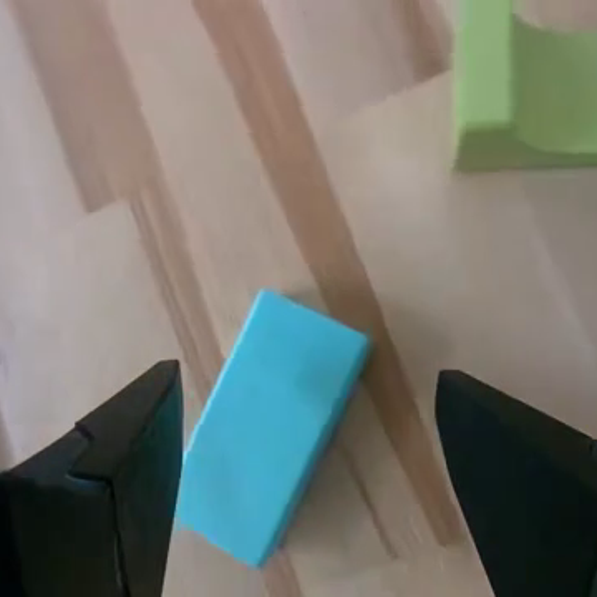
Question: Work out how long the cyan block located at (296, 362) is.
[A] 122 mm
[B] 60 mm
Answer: B

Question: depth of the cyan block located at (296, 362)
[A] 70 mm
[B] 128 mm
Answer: B

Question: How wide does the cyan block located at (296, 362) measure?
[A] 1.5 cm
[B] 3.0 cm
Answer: B

